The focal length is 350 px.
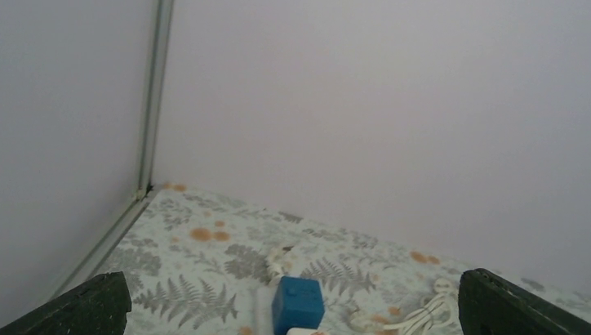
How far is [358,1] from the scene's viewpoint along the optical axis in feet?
2.033

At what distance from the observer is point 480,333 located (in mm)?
86

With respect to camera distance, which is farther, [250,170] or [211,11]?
[250,170]

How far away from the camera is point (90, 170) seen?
1.792 ft

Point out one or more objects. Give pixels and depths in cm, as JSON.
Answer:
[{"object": "blue cube plug", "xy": [297, 304], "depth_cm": 48.0}]

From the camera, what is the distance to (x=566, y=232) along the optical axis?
0.814 meters

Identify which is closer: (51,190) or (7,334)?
(7,334)

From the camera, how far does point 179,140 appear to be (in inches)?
29.86

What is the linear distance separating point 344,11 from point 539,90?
39.9 cm

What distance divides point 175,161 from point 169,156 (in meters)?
0.016

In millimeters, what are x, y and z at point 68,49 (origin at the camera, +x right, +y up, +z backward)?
(-273, 141, -409)

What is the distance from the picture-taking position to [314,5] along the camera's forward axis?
626mm

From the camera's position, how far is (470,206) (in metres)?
0.797

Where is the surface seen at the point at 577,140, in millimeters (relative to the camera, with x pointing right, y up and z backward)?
(562, 55, -715)

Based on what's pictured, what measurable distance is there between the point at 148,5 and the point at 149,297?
0.474 meters

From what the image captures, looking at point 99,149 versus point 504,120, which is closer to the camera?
point 99,149

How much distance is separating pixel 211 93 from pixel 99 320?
2.181 ft

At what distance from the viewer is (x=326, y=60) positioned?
26.31 inches
